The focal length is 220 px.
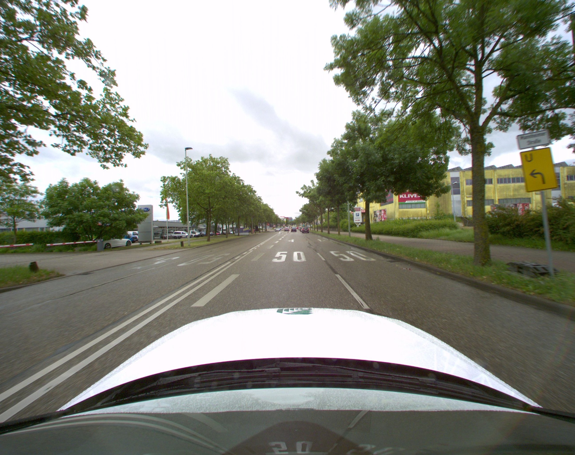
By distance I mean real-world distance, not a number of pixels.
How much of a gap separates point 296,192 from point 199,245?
83.3ft

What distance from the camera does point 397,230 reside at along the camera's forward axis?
2356cm

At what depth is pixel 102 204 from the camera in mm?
19290

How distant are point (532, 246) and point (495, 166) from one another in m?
51.3

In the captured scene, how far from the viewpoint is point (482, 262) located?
6.27 meters

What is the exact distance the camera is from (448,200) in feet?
149

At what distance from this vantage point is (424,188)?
1441cm

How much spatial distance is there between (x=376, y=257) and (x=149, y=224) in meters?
26.1

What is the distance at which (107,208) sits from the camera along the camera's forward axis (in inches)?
787

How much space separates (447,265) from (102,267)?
15408mm

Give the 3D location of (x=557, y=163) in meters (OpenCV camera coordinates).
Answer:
(58.64, -13.68, 47.41)

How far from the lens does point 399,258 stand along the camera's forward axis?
9645 millimetres

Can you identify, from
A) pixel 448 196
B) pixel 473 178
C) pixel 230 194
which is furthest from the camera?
pixel 448 196

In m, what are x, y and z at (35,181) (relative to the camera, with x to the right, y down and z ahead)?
(-11.30, -1.95, 9.50)

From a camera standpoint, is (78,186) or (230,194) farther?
(230,194)

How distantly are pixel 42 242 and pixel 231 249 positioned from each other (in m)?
19.3

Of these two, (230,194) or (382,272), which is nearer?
(382,272)

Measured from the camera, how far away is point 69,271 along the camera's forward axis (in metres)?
10.1

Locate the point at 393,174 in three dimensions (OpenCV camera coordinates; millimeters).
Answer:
(6329, -3187, 13340)

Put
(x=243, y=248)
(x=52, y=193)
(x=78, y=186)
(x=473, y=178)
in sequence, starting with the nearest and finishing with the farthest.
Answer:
(x=473, y=178) < (x=243, y=248) < (x=52, y=193) < (x=78, y=186)

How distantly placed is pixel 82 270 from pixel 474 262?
52.1 ft

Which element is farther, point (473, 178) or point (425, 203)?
point (425, 203)

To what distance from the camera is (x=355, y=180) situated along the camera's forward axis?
14.8 metres
